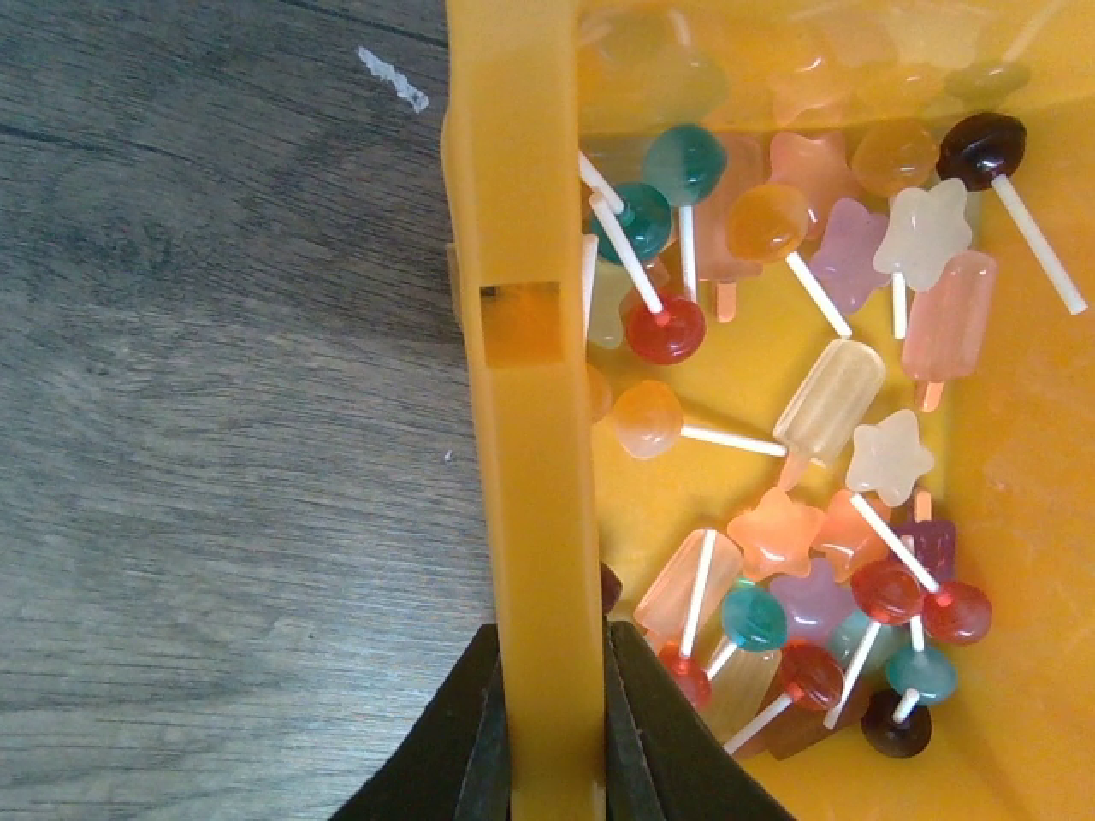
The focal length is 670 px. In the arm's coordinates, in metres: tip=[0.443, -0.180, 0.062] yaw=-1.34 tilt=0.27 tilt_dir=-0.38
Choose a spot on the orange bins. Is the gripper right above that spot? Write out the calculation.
Orange bins: pixel (522, 428)
Going straight down, the gripper lands at: (558, 660)
Gap right in the picture ~ -0.007 m
Gap up in the picture ~ 0.040 m
Picture right, in the arm's axes = (cos(yaw), sin(yaw)) = (cos(-1.34), sin(-1.34)) = (0.229, -0.973)
Picture up, in the arm's axes = (-sin(yaw), cos(yaw)) = (0.973, 0.229)
Move = gap right * picture right + gap up * picture up = -0.007 * (0.229, -0.973) + 0.040 * (0.973, 0.229) = (0.037, 0.016) m
Goal = tip + move = (0.443, -0.180) + (0.037, 0.016) = (0.480, -0.164) m
Length of the move = sqrt(0.037**2 + 0.016**2) = 0.040 m
Lined up (within 0.02 m)? 0.040 >= 0.02, so no
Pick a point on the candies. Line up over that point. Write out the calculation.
Candies: pixel (806, 394)
Going straight down, the gripper lands at: (558, 660)
Gap right in the picture ~ 0.059 m
Gap up in the picture ~ 0.028 m
Picture right, in the arm's axes = (cos(yaw), sin(yaw)) = (cos(-1.34), sin(-1.34)) = (0.229, -0.973)
Picture up, in the arm's axes = (-sin(yaw), cos(yaw)) = (0.973, 0.229)
Move = gap right * picture right + gap up * picture up = 0.059 * (0.229, -0.973) + 0.028 * (0.973, 0.229) = (0.041, -0.051) m
Goal = tip + move = (0.443, -0.180) + (0.041, -0.051) = (0.484, -0.231) m
Length of the move = sqrt(0.041**2 + (-0.051)**2) = 0.065 m
Lined up before moving (within 0.02 m)? 0.065 >= 0.02, so no
